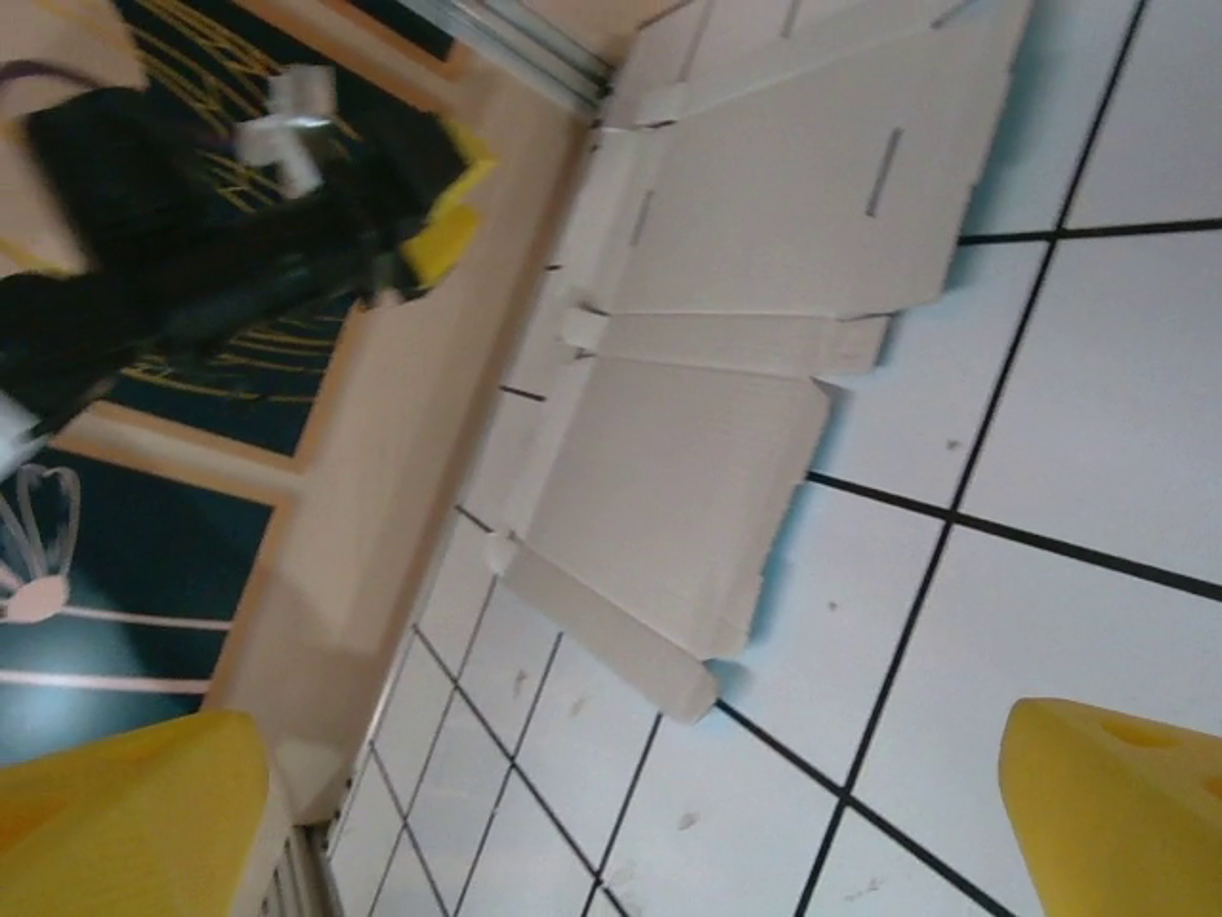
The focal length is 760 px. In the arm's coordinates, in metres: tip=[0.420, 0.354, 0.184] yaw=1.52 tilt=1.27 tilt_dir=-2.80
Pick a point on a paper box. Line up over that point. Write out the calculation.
Paper box: pixel (764, 325)
Where the gripper would land: (1182, 856)
Error right in the image ≈ -0.081 m
Error up in the image ≈ 0.235 m
Image right, in the arm's axes = (cos(yaw), sin(yaw)) = (cos(1.52), sin(1.52)) = (0.051, 0.999)
Image up, in the arm's axes = (-sin(yaw), cos(yaw)) = (-0.999, 0.051)
Move = error right * image right + error up * image up = -0.081 * (0.051, 0.999) + 0.235 * (-0.999, 0.051) = (-0.239, -0.069) m
Goal = tip + move = (0.420, 0.354) + (-0.239, -0.069) = (0.181, 0.285) m
Distance to move = sqrt((-0.239)^2 + (-0.069)^2) = 0.249 m
Lined up already (within 0.02 m)? 0.249 >= 0.02, so no
